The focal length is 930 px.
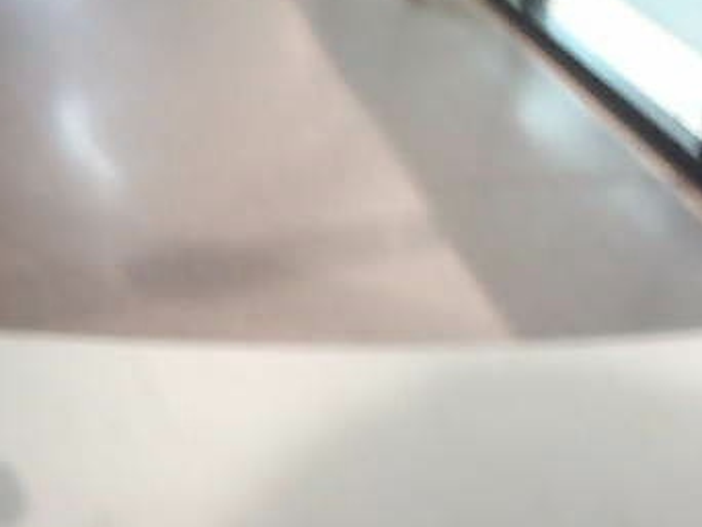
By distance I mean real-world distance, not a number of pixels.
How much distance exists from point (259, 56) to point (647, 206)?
120.3 centimetres

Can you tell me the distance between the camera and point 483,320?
1.801m

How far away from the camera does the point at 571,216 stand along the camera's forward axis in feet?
7.244

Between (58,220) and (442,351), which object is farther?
(58,220)

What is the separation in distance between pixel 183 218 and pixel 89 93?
2.221 feet

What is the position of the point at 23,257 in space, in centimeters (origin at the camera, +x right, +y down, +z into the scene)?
(-63.8, -1.4, 177.9)

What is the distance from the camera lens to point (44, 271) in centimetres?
174.7

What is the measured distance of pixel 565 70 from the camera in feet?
9.795

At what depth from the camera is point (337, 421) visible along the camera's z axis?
1.567ft

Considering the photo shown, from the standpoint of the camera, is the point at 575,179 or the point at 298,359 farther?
the point at 575,179

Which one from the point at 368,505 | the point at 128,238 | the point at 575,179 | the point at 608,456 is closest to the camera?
the point at 368,505

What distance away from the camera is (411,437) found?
47.6 cm

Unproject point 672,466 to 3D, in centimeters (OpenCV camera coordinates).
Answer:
(16.4, 10.5, 48.9)

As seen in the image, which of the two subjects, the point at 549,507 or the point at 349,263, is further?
the point at 349,263

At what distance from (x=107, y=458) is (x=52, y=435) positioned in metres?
0.031

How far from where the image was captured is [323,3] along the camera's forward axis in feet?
10.827

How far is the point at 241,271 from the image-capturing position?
6.027 ft

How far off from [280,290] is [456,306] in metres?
0.344

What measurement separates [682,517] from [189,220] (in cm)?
161.1

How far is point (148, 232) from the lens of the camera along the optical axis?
1912 millimetres

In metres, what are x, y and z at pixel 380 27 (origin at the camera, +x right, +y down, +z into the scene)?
(0.091, -0.763, 3.143)

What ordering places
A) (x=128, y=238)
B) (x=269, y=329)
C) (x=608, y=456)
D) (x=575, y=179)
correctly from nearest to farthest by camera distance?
(x=608, y=456), (x=269, y=329), (x=128, y=238), (x=575, y=179)

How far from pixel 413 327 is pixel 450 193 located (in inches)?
21.94
